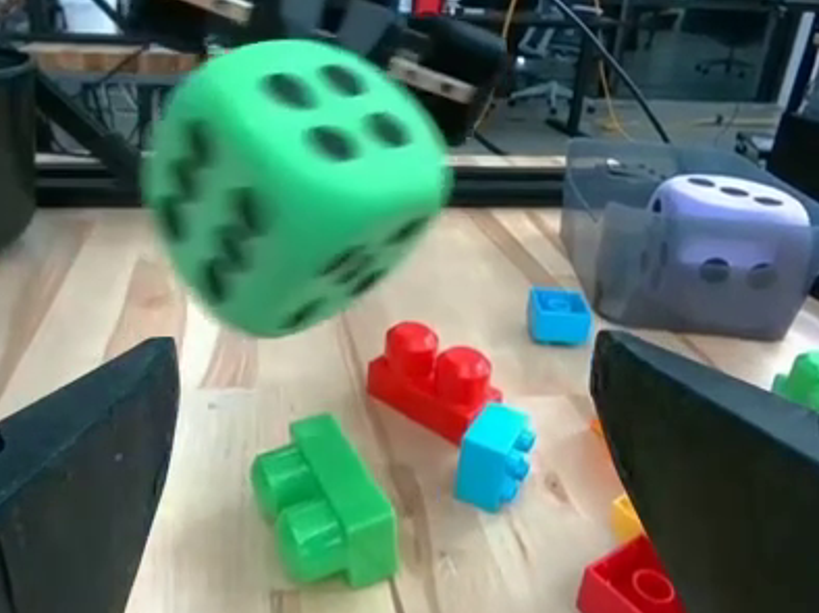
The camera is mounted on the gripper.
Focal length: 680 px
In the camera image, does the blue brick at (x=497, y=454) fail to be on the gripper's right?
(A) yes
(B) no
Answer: (B)
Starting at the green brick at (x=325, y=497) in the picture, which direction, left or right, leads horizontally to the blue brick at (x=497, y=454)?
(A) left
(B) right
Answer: (B)
